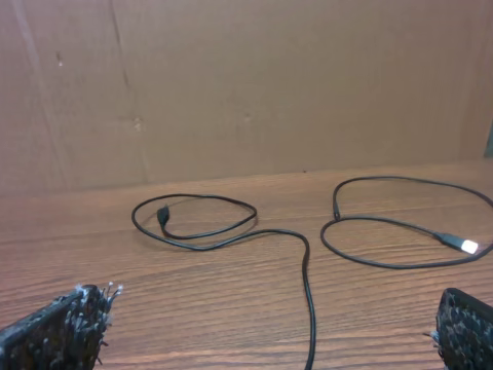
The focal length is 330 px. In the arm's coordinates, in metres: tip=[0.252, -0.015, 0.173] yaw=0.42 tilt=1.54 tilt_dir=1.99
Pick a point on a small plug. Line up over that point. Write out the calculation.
Small plug: pixel (467, 246)
Spot straight below the gripper: below the image
Error right in the image ≈ 0.225 m
Error up in the image ≈ 0.262 m
Image right, in the arm's axes = (cos(yaw), sin(yaw)) = (cos(0.42), sin(0.42)) = (0.913, 0.408)
Image up, in the arm's axes = (-sin(yaw), cos(yaw)) = (-0.408, 0.913)
Move = error right · image right + error up · image up = 0.225 · (0.913, 0.408) + 0.262 · (-0.408, 0.913) = (0.099, 0.331) m
Target = tip + move = (0.252, -0.015) + (0.099, 0.331) = (0.351, 0.316) m
Distance to move = √(0.099² + 0.331²) = 0.345 m
Lined up before moving (within 0.02 m)? 0.345 ≥ 0.02, so no
